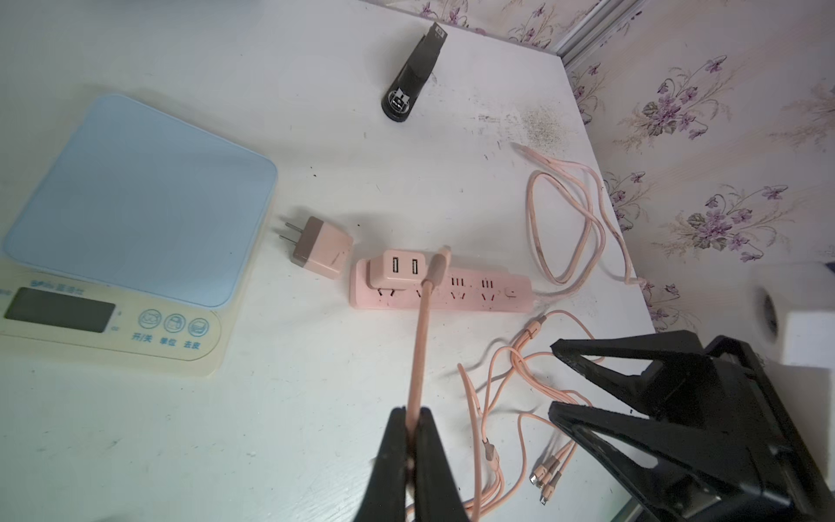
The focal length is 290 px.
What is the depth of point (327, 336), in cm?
27.5
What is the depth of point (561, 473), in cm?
35.8
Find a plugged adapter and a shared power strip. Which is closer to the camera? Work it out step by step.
Plugged adapter: pixel (323, 245), depth ≈ 26.6 cm
Shared power strip: pixel (476, 290), depth ≈ 33.1 cm
Compare the depths: 26.6 < 33.1
Closer to the camera: plugged adapter
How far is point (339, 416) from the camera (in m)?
0.264
